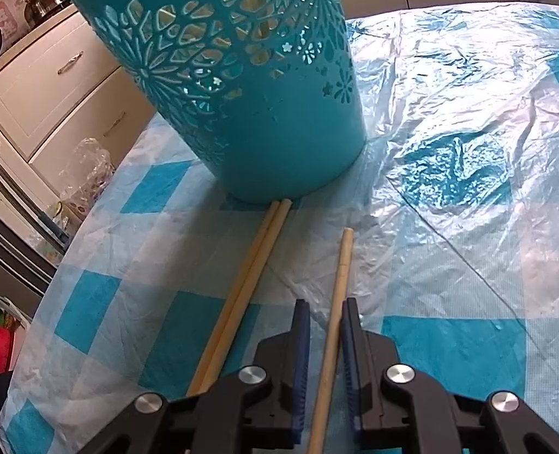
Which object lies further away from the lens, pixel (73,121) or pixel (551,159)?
pixel (73,121)
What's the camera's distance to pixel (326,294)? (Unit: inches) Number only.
5.4
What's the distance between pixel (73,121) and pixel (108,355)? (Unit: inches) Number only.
48.5
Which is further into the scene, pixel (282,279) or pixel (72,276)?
pixel (72,276)
